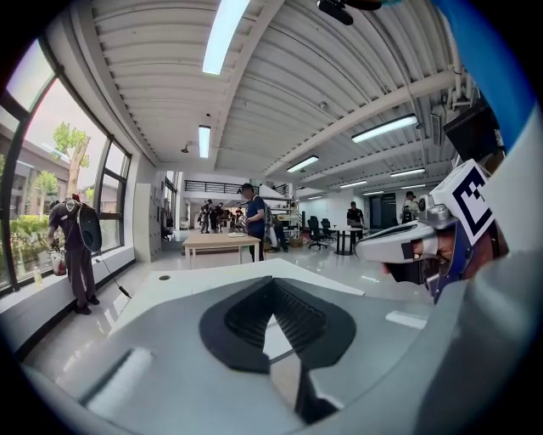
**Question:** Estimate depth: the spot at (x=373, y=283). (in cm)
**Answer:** around 170.8 cm

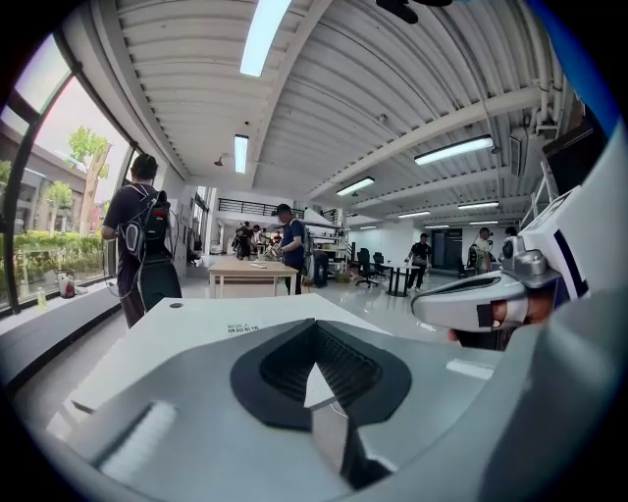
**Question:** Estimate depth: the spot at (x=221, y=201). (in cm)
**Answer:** around 464.6 cm

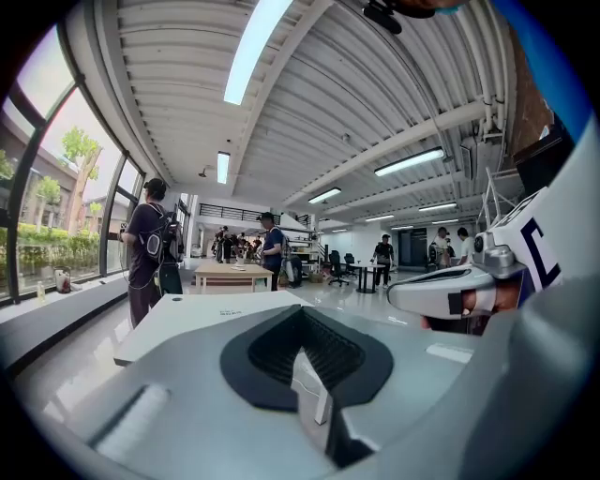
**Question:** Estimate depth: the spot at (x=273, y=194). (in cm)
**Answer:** around 456.5 cm

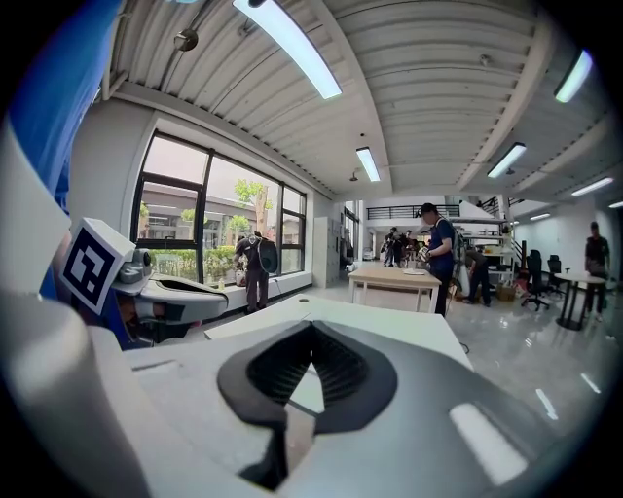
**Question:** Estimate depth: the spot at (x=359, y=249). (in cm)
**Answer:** around 559.3 cm

